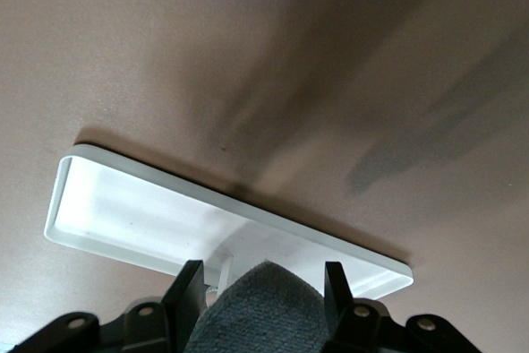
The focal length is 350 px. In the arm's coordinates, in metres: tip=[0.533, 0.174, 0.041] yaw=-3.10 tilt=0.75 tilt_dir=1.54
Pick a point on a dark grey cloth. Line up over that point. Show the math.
Dark grey cloth: pixel (257, 315)
Spot straight below the gripper: (263, 277)
Gap right in the picture ≈ -0.002 m
Gap up in the picture ≈ -0.006 m
Picture right, in the arm's axes = (cos(yaw), sin(yaw)) = (cos(-3.10), sin(-3.10)) = (-0.999, -0.042)
Picture up, in the arm's axes = (-sin(yaw), cos(yaw)) = (0.042, -0.999)
Move = gap right · picture right + gap up · picture up = -0.002 · (-0.999, -0.042) + (-0.006) · (0.042, -0.999) = (0.002, 0.006) m
New position = tip + move = (0.533, 0.174) + (0.002, 0.006) = (0.535, 0.180) m
Length of the move = √(0.002² + 0.006²) = 0.006 m
Lined up before the move (within 0.02 m)? 0.006 < 0.02, so yes
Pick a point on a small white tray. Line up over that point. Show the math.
Small white tray: pixel (132, 214)
Spot straight below the gripper: (263, 277)
Gap right in the picture ≈ -0.088 m
Gap up in the picture ≈ -0.022 m, ignoring height (the point only appears above the landing spot because of the viewpoint)
Picture right, in the arm's axes = (cos(yaw), sin(yaw)) = (cos(-3.10), sin(-3.10)) = (-0.999, -0.042)
Picture up, in the arm's axes = (-sin(yaw), cos(yaw)) = (0.042, -0.999)
Move = gap right · picture right + gap up · picture up = -0.088 · (-0.999, -0.042) + (-0.022) · (0.042, -0.999) = (0.087, 0.026) m
New position = tip + move = (0.533, 0.174) + (0.087, 0.026) = (0.620, 0.200) m
Length of the move = √(0.087² + 0.026²) = 0.091 m
Lined up before the move (within 0.02 m)? 0.091 ≥ 0.02, so no
